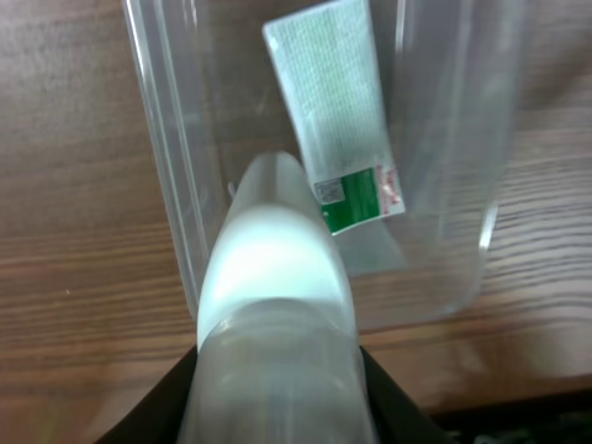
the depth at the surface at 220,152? Approx. 243mm.
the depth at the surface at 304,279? Approx. 73mm.
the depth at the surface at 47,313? Approx. 282mm.
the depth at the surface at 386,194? Approx. 229mm.
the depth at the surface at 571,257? Approx. 299mm.
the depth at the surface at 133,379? Approx. 315mm.
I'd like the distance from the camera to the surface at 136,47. Approx. 215mm.
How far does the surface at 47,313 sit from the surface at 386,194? Approx. 251mm.
